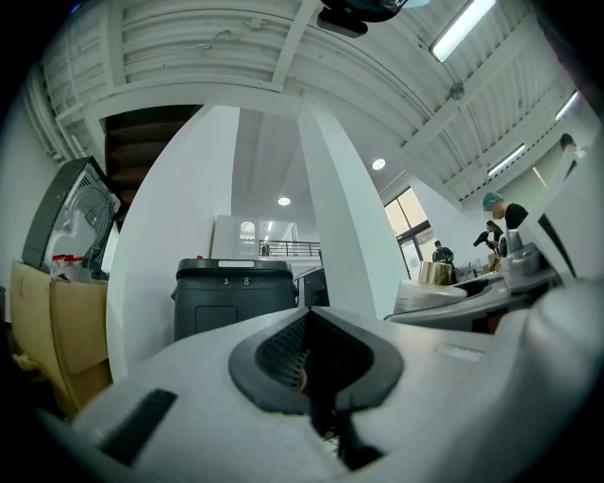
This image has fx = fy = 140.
- measured depth of the spot at pixel column 250, row 271 (meters): 0.55
- closest to lens, the spot at pixel column 254, row 159 or the spot at pixel column 230, row 270: spot at pixel column 230, row 270
- distance camera to the spot at pixel column 244, row 128 (meters): 3.34
- the spot at pixel column 404, row 217 range from camera (meters): 5.07
- the spot at pixel column 378, row 152 depth (meters): 1.57
- lens-to-spot at pixel column 204, row 299 distance (meters): 0.44
- the spot at pixel column 254, row 159 / the spot at pixel column 250, row 271 distance (meters): 4.78
